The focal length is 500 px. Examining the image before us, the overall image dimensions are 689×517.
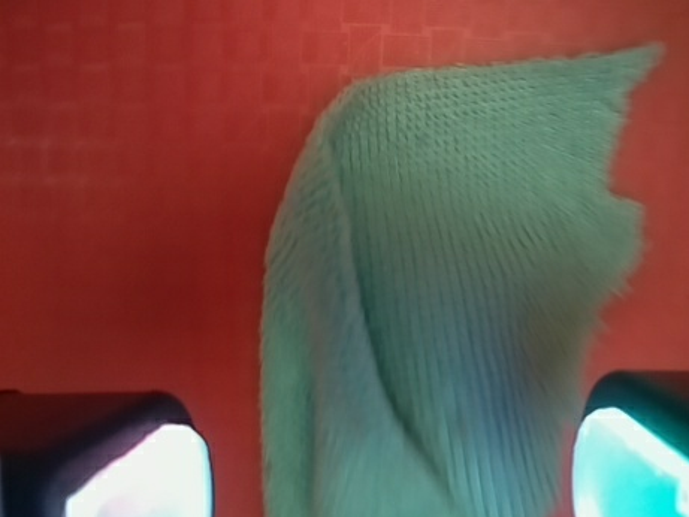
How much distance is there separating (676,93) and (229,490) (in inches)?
5.56

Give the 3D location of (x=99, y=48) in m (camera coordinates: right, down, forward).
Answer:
(-0.052, -0.045, 0.103)

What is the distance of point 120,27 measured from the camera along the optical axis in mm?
102

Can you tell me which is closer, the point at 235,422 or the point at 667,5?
the point at 667,5

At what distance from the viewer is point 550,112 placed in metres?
0.096

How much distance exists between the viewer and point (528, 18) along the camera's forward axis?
0.318 ft

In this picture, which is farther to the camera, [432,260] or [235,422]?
[235,422]

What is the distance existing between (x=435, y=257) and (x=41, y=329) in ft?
0.313

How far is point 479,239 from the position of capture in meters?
0.097

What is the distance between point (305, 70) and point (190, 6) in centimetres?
2.7

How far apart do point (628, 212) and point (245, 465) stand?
0.108m

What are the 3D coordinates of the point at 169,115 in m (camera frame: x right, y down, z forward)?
(-0.037, -0.030, 0.105)

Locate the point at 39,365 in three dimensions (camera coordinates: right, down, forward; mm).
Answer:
(-75, 26, 121)

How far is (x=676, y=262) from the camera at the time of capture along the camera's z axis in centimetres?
10.7

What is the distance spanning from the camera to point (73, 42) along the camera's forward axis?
10.3cm

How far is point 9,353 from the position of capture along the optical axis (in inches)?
4.76

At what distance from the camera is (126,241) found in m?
0.112

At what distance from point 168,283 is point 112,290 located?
0.014 meters

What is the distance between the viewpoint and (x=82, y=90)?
106mm

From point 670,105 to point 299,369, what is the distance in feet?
0.319
